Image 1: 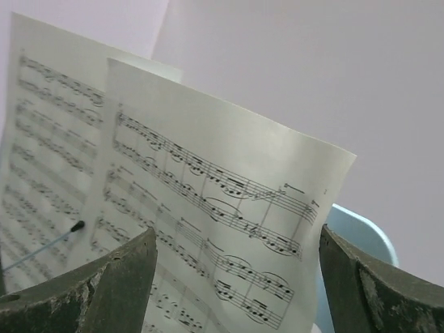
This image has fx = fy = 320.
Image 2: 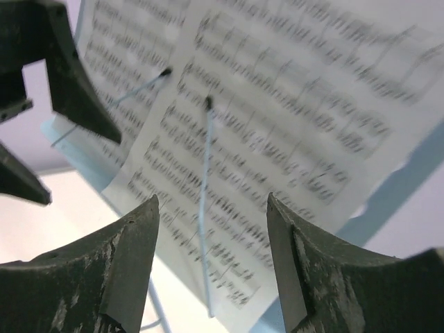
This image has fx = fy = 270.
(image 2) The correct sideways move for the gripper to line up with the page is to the right.
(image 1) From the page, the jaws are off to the right as seen in the photo.
